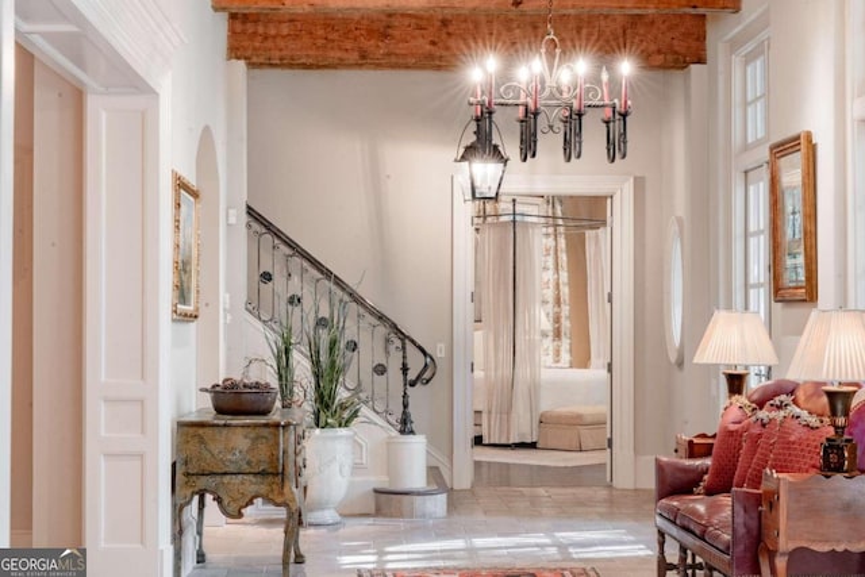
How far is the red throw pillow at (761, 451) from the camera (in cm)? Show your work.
Opposite edges: (777, 420), (751, 489)
Actual size ~ 30.6 cm
Size in pixels = sqrt((777 - 751)**2 + (489 - 420)**2) = 74 px
Focal length ~ 1250 px
Distance = focal length * actual size / size in pixels = 1250 * 30.6 / 74 = 516.9 cm
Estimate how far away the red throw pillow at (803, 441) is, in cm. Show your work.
Opposite edges: (775, 434), (831, 434)
Actual size ~ 22.4 cm
Size in pixels = 831 - 775 = 56 px
Distance = focal length * actual size / size in pixels = 1250 * 22.4 / 56 = 500.0 cm
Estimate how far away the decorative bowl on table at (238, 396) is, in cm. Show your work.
Opposite edges: (199, 390), (277, 390)
Actual size ~ 37.6 cm
Size in pixels = 277 - 199 = 78 px
Distance = focal length * actual size / size in pixels = 1250 * 37.6 / 78 = 602.6 cm
